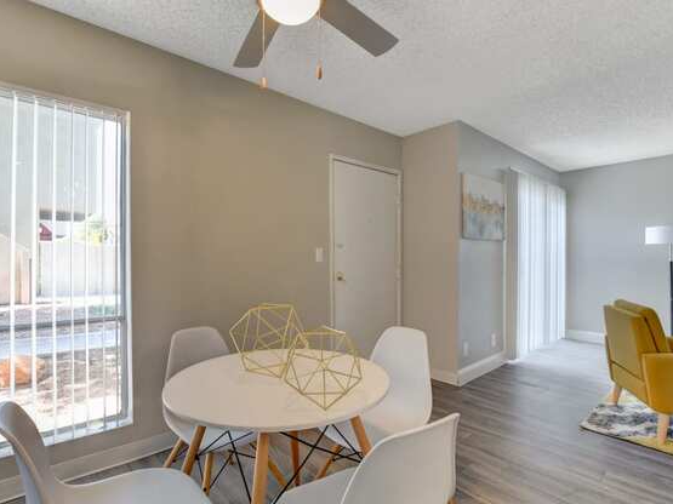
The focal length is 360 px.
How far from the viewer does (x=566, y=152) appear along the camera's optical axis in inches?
180

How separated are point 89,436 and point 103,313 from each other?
668 millimetres

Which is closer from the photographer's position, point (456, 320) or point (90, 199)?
point (90, 199)

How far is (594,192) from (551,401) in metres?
3.62

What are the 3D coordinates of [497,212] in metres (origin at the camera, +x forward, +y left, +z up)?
(3.98, -1.71, 0.42)

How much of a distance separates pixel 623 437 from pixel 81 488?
3.05 metres

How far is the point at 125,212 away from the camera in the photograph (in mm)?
2003

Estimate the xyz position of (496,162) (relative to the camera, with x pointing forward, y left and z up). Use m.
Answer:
(4.03, -1.72, 0.97)

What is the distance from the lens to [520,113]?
3286mm

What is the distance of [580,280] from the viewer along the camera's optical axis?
18.1 feet

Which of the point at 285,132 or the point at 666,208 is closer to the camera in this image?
the point at 285,132

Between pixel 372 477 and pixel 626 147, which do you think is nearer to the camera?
pixel 372 477

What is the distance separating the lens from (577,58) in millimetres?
2386

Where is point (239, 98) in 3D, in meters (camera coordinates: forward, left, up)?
(2.50, 0.69, 1.08)

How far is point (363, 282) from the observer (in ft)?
11.2

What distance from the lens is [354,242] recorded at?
11.0 feet

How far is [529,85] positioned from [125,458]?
3.63 meters

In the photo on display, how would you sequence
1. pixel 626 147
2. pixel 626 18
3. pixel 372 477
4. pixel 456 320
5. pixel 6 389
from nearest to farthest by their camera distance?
pixel 372 477, pixel 6 389, pixel 626 18, pixel 456 320, pixel 626 147

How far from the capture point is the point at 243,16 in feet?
6.11

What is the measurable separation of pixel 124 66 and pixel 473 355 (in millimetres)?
3715

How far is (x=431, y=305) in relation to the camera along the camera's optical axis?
3616mm

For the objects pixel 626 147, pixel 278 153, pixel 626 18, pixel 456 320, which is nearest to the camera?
pixel 626 18

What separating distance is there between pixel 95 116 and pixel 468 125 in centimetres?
311
